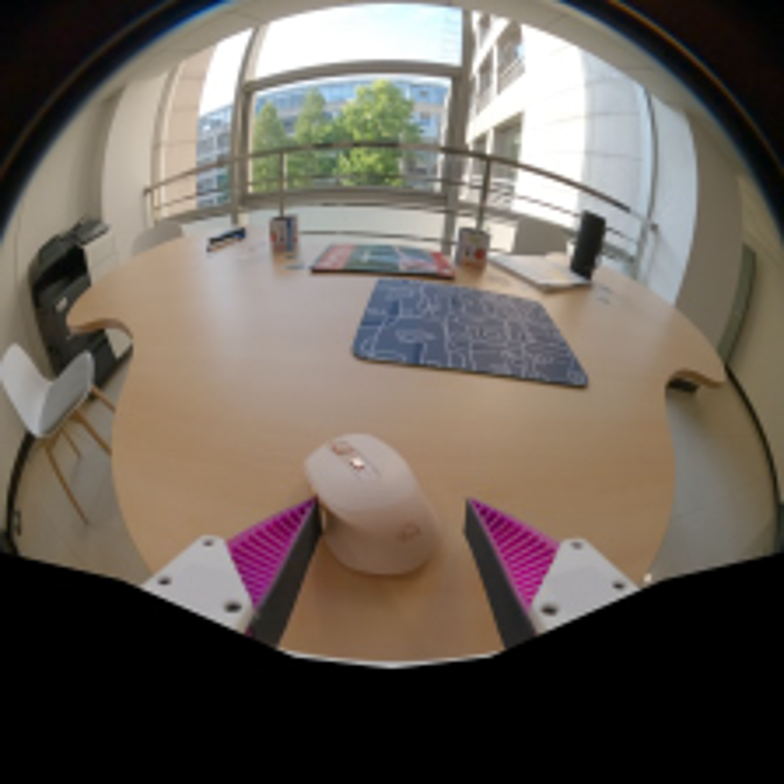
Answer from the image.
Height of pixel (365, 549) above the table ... 2.8 centimetres.
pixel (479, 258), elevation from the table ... 2.9 centimetres.
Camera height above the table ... 20.1 centimetres.
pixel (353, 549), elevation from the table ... 2.5 centimetres.
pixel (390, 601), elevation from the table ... 0.0 centimetres.
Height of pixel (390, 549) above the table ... 2.9 centimetres.
